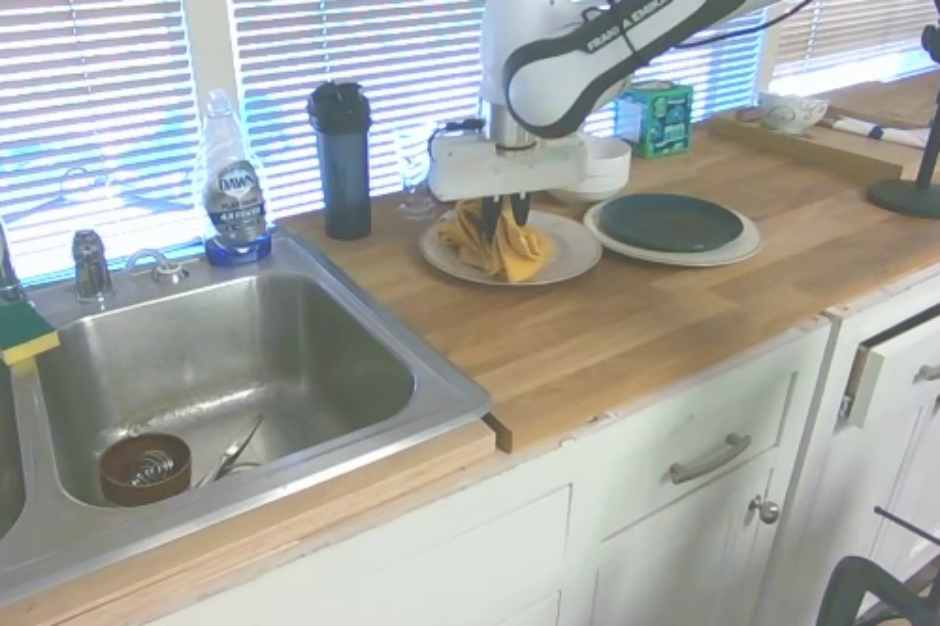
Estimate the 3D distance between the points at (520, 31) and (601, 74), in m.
0.148
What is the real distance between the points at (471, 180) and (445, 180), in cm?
3.4
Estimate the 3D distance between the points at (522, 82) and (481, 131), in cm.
16.5
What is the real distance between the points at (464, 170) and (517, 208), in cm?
10.0
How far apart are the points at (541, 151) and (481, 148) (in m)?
0.081
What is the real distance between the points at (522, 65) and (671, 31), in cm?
14.2
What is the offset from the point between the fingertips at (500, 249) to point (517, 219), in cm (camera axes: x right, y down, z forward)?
1.7, -3.9, -3.3
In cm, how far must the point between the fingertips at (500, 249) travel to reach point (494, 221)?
5.5
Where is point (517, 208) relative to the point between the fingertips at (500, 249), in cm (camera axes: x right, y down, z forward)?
1.6, -5.4, -4.2
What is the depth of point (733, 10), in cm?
64.8
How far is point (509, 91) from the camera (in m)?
0.758
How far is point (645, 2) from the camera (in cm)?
66.5
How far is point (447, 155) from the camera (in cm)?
90.6
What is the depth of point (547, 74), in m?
0.727
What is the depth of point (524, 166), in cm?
93.6
